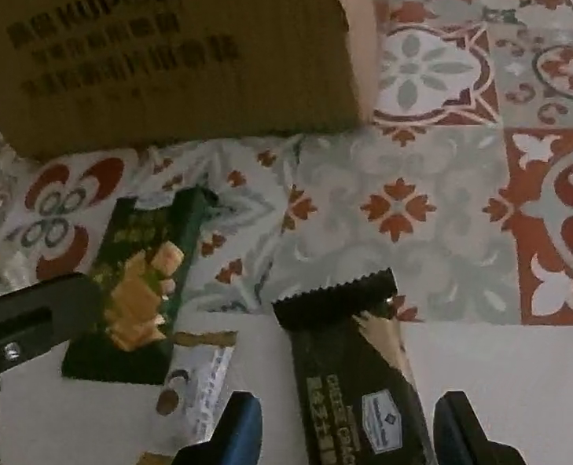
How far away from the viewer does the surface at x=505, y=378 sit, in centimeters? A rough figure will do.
Around 13 centimeters.
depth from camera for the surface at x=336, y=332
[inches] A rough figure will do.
Around 6 inches.
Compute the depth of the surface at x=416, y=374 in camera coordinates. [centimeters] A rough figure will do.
Around 14 centimeters.
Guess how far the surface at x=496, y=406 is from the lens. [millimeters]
Around 130 millimeters.
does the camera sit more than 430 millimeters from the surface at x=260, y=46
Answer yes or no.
No.
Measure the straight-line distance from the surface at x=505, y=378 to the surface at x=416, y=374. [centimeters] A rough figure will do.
Around 3 centimeters.
